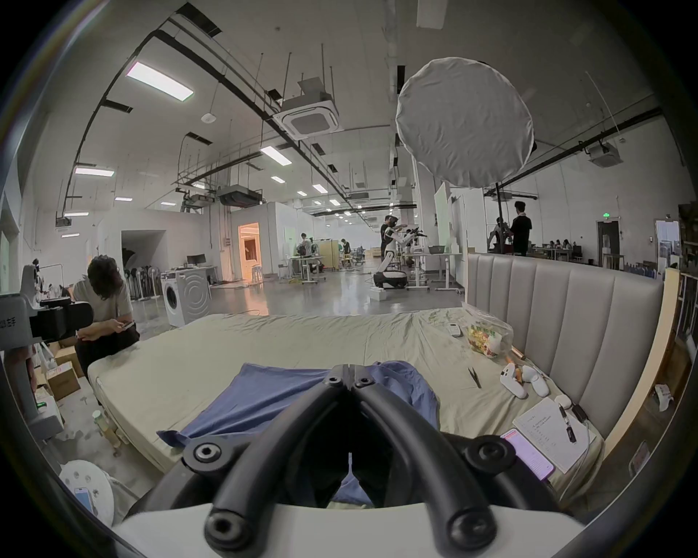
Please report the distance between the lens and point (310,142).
Approx. 6528 mm.
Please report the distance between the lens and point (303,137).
Approx. 3408 mm.
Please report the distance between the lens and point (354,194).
Approx. 7528 mm.
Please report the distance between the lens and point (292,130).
Approx. 3102 mm.
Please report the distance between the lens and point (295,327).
Approx. 1129 mm.
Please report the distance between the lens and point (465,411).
Approx. 401 mm.
